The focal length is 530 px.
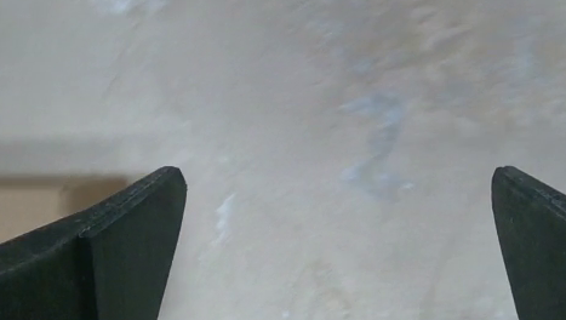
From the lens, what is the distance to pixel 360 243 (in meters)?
0.279

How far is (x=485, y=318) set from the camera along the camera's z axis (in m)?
0.267

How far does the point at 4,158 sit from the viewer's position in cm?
31.9

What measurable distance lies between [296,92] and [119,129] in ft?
0.333

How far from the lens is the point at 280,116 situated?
0.283 meters

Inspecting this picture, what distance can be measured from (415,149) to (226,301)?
0.430 ft

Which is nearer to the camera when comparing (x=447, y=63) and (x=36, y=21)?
(x=447, y=63)

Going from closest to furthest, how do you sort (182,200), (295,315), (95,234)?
(95,234) → (182,200) → (295,315)

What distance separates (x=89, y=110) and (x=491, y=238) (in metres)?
0.229

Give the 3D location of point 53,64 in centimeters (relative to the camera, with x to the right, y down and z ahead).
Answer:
(-12.8, -5.4, 30.9)

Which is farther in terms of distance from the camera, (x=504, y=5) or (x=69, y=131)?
(x=69, y=131)

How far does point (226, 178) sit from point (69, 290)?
199 mm

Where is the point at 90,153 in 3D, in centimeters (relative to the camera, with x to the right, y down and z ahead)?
(-10.6, -0.4, 30.8)

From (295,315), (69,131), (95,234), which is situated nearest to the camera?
(95,234)

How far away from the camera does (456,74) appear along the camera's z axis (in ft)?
0.861

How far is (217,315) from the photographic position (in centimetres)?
29.8

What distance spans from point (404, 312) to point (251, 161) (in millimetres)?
113

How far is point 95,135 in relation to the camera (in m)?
0.307

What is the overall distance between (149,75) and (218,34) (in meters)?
0.045

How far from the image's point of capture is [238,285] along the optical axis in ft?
0.966

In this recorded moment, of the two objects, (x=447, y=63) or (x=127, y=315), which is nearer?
(x=127, y=315)

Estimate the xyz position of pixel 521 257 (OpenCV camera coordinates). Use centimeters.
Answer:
(5.7, 2.3, 12.2)

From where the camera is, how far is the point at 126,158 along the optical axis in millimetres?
303
